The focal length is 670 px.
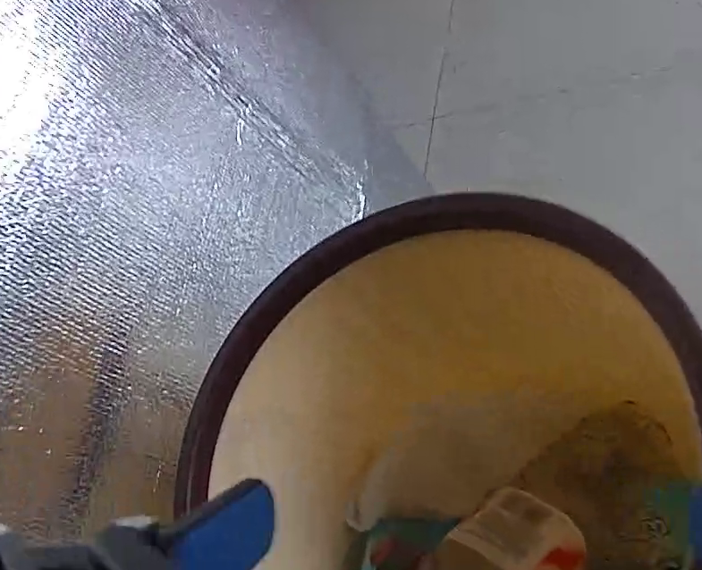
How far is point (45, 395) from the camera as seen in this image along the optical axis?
31.3cm

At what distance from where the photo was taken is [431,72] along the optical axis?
114.8 cm

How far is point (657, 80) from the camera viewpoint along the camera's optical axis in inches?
34.85

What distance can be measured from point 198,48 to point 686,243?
24.51 inches

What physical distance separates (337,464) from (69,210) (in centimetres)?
20.9

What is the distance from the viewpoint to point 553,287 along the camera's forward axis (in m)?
0.299

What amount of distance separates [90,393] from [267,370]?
0.101 m

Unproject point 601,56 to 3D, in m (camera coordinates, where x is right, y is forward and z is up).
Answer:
(0.383, 0.964, 0.371)

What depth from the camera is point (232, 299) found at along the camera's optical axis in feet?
1.410

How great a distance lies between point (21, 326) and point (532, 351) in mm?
277

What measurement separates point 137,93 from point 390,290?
196mm

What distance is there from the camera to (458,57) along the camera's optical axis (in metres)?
1.131

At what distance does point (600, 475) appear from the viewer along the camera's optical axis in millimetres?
363

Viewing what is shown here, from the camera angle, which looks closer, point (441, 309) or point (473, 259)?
point (473, 259)

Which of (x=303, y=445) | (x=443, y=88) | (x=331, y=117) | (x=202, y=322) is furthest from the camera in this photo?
(x=443, y=88)

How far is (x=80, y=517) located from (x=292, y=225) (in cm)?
25.1

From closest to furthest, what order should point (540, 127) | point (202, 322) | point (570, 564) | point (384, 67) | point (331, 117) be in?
point (570, 564) → point (202, 322) → point (331, 117) → point (540, 127) → point (384, 67)

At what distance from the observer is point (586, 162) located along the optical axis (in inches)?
34.90

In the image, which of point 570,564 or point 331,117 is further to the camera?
point 331,117

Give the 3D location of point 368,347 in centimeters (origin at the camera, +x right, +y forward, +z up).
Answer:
(0.9, 35.8, -3.3)

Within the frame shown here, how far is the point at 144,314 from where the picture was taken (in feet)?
1.224

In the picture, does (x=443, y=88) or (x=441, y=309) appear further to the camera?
(x=443, y=88)

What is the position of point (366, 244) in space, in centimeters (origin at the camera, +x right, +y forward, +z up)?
(0.7, 31.6, 1.9)
